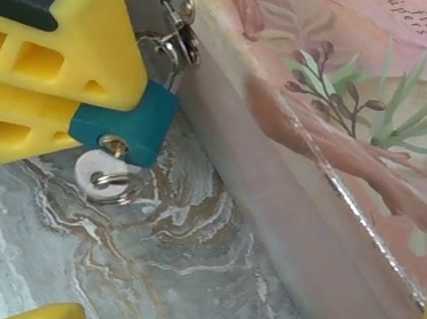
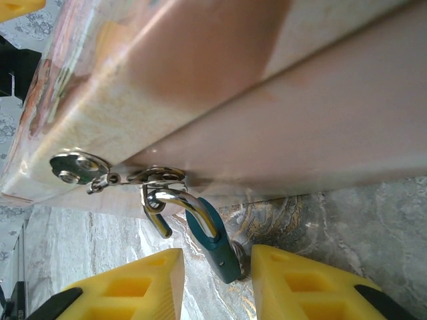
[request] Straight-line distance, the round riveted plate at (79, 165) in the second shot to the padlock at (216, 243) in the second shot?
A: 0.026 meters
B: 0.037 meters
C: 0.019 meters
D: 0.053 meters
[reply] D
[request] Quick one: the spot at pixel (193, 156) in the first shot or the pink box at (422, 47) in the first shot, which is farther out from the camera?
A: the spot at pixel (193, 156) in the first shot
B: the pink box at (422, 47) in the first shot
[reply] A
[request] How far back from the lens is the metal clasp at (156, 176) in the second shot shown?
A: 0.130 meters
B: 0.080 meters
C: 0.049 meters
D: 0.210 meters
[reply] B
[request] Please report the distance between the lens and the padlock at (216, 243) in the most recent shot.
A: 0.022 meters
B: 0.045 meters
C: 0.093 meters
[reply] C
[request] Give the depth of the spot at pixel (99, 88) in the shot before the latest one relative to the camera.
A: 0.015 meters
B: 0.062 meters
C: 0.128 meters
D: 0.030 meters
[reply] C
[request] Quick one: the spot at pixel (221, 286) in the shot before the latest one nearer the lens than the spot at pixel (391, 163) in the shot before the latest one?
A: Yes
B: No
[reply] B
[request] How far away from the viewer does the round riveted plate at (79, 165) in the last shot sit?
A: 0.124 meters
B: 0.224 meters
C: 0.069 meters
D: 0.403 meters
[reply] C
